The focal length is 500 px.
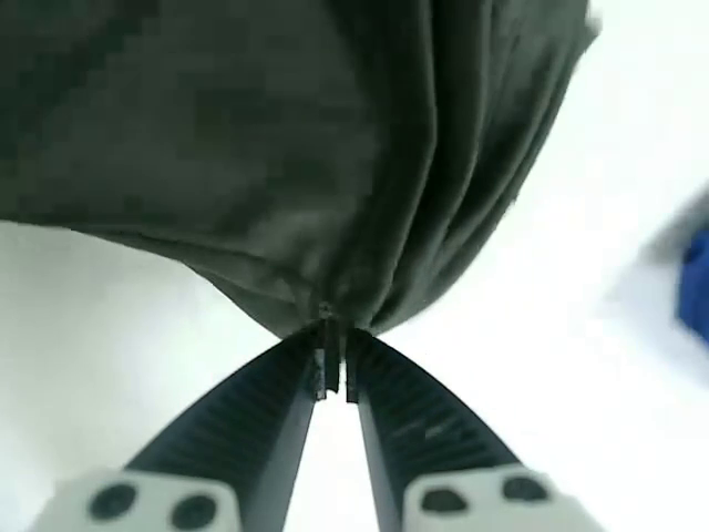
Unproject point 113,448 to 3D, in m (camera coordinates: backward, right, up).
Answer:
(-0.228, -0.115, -0.083)

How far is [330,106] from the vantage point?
16.1 cm

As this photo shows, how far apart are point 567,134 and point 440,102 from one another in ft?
0.136

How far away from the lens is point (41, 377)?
21.2 cm

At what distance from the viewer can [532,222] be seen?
172 millimetres

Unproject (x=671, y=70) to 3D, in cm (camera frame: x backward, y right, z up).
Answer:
(-14.8, 9.0, 5.8)

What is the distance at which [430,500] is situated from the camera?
7.4 centimetres

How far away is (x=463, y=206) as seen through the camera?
0.168 meters

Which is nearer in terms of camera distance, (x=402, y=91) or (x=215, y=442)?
(x=215, y=442)

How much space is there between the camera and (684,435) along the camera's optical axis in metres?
0.212

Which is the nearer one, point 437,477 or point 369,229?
point 437,477

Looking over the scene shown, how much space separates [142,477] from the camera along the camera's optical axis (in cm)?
7.5

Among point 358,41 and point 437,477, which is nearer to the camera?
point 437,477

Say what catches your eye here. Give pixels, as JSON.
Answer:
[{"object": "dark shirt", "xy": [278, 145]}]

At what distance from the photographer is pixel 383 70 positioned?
0.154m

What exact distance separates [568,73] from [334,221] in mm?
87

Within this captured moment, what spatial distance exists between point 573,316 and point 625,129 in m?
0.069

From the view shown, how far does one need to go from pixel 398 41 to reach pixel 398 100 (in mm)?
17
